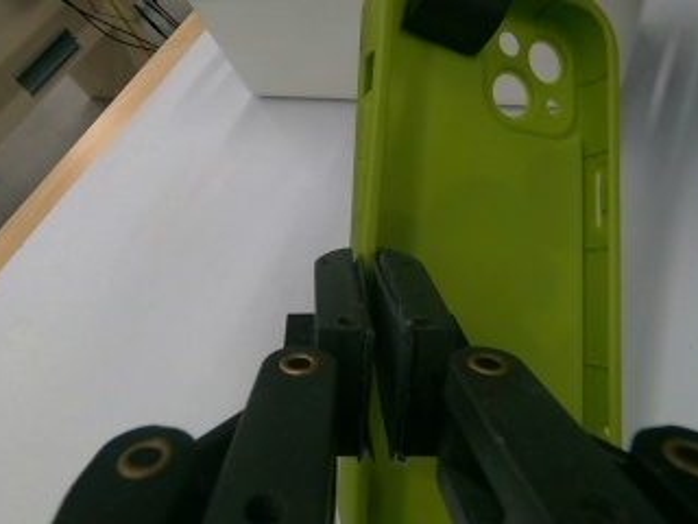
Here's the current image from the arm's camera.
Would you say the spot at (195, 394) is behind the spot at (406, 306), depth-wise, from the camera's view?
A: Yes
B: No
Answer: A
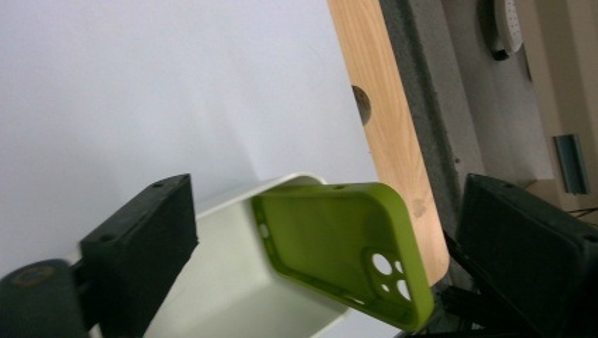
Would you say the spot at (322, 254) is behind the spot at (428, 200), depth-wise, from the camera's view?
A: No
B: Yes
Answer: A
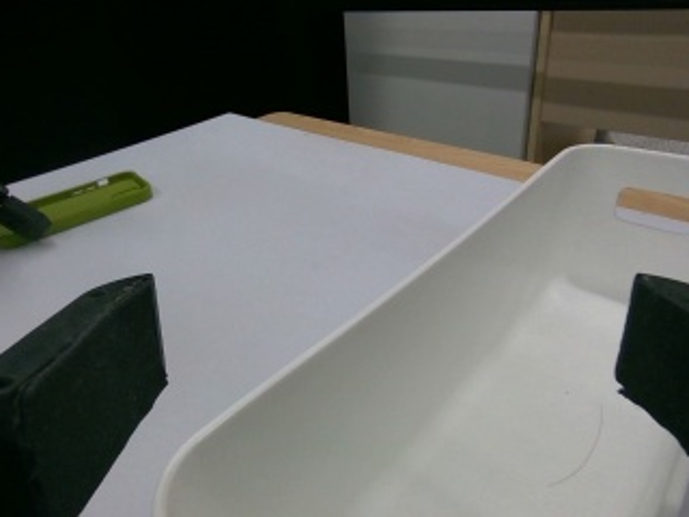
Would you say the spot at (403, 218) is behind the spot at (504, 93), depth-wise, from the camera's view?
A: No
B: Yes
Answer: A
